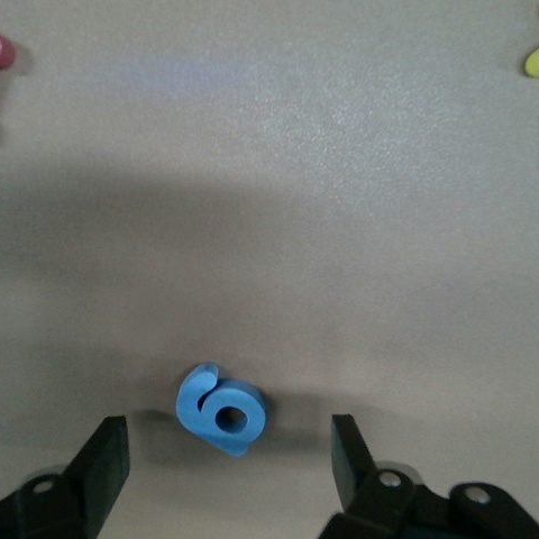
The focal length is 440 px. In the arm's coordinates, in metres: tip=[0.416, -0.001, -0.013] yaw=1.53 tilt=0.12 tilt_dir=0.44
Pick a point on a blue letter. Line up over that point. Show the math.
Blue letter: at (224, 412)
Where the gripper would land: (229, 429)
Error right in the picture ~ -0.002 m
Error up in the picture ~ 0.011 m
Picture right, in the arm's axes = (cos(yaw), sin(yaw)) = (cos(1.53), sin(1.53)) = (0.041, 0.999)
Picture up, in the arm's axes = (-sin(yaw), cos(yaw)) = (-0.999, 0.041)
Move = error right * picture right + error up * picture up = -0.002 * (0.041, 0.999) + 0.011 * (-0.999, 0.041) = (-0.011, -0.002) m
Target = tip + move = (0.416, -0.001) + (-0.011, -0.002) = (0.405, -0.003) m
Length of the move = sqrt((-0.011)**2 + (-0.002)**2) = 0.011 m
Lined up before the move (within 0.02 m)? 0.011 < 0.02, so yes
